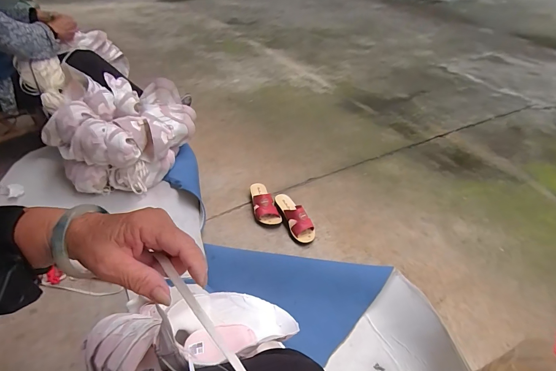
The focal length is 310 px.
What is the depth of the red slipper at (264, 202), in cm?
118.0
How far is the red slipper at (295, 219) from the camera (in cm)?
112.5
